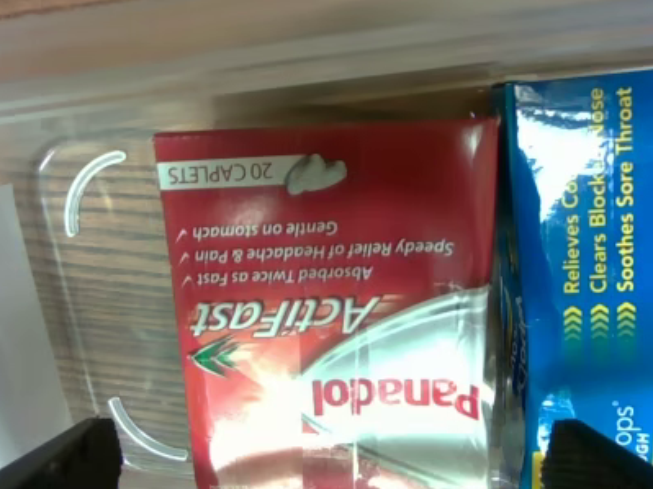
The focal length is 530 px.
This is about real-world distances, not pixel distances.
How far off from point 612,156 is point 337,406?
7.5 centimetres

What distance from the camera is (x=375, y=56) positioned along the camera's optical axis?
132 millimetres

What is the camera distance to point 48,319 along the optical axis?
0.17m

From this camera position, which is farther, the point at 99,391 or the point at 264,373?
the point at 99,391

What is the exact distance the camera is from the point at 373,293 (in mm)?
111

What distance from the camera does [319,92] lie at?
0.14 m

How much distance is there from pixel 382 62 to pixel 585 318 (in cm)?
7.5

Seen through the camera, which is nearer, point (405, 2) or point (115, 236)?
point (405, 2)

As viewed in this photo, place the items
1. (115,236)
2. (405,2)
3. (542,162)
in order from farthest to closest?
(115,236) > (405,2) > (542,162)

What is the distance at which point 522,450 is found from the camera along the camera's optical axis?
113 mm

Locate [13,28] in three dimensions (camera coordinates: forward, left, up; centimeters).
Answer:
(14.3, 8.4, 5.8)

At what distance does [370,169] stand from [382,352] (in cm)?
3.9

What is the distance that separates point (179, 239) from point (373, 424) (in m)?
0.06

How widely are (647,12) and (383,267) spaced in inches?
3.32

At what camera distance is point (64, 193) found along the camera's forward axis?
6.08 inches

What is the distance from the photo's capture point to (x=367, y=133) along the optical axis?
4.06 inches

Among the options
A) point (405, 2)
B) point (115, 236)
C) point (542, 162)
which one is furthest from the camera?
point (115, 236)

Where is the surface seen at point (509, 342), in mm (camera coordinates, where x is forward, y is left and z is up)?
(113, -39, -21)

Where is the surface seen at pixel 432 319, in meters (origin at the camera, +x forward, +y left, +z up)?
(0.110, -0.022, -0.016)

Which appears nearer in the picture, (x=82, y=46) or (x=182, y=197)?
(x=182, y=197)

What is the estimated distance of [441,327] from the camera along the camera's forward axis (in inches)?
4.35

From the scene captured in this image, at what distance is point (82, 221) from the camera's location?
156 mm

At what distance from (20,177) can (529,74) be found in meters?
0.14
